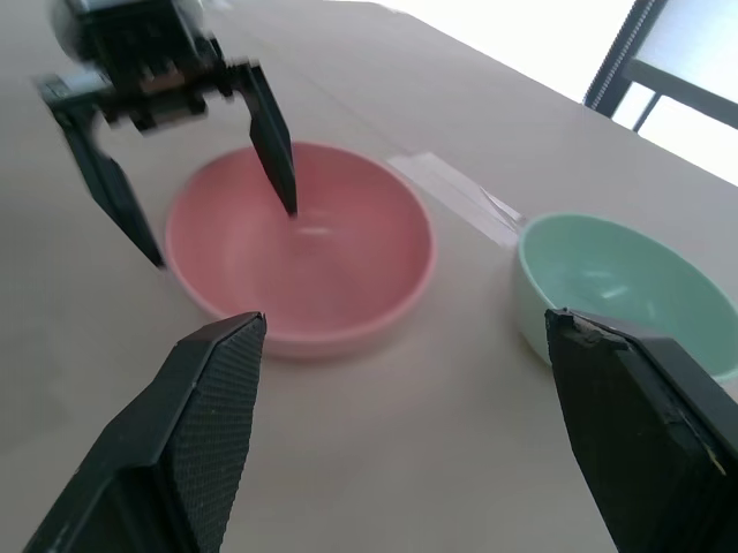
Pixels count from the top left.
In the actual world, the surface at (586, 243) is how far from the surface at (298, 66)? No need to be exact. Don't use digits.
forty-one centimetres
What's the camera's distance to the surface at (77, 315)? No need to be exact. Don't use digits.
twenty-four centimetres
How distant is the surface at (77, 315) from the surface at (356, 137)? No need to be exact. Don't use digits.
thirty centimetres
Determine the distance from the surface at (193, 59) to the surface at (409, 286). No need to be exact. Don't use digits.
sixteen centimetres
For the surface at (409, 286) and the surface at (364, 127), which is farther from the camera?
the surface at (364, 127)
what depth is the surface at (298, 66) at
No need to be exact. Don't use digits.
fifty-six centimetres
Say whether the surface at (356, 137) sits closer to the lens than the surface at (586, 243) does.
no
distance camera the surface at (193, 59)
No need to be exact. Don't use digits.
twenty centimetres
